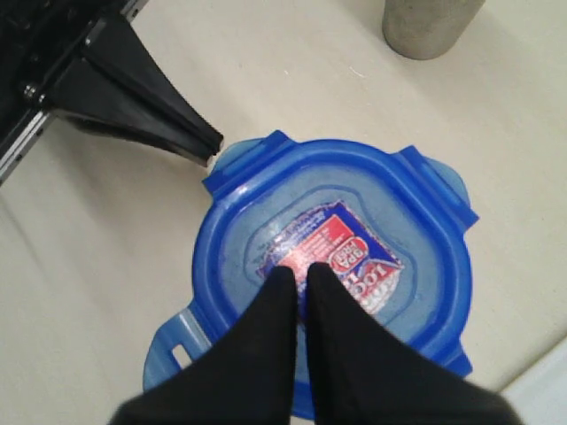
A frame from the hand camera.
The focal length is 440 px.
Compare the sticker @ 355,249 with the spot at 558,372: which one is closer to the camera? sticker @ 355,249
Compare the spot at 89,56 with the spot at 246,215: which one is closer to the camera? spot at 246,215
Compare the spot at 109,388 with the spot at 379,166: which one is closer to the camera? spot at 379,166
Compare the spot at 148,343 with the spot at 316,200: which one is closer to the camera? spot at 316,200
